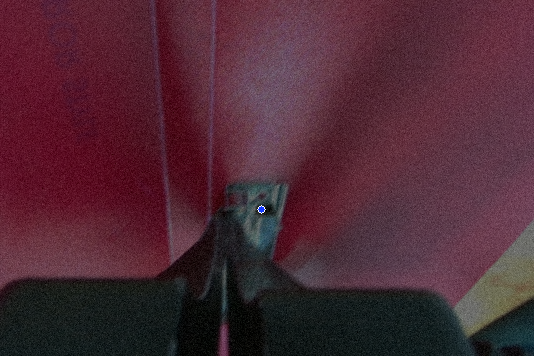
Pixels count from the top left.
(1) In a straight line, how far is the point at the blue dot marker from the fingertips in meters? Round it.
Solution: 0.02 m
